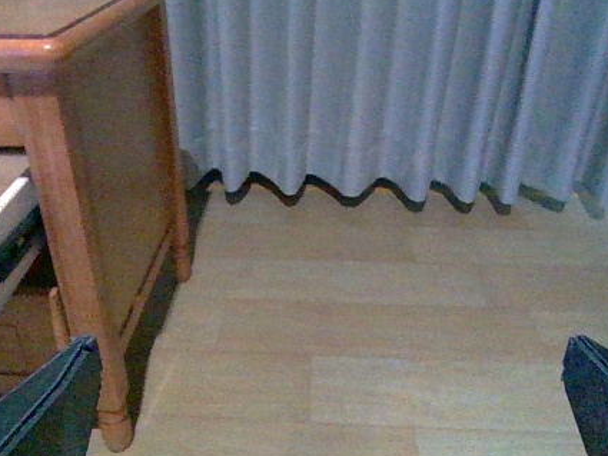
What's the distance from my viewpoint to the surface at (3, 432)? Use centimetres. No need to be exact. 7
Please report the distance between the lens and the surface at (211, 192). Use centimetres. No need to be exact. 130
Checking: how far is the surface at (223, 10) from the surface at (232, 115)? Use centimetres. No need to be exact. 20
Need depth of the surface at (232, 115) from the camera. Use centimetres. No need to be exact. 111
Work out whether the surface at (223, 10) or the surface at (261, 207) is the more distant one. surface at (261, 207)
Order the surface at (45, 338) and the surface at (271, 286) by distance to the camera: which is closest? surface at (45, 338)
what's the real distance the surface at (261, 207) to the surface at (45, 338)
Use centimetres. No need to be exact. 67
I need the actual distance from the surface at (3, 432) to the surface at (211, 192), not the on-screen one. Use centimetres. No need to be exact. 124
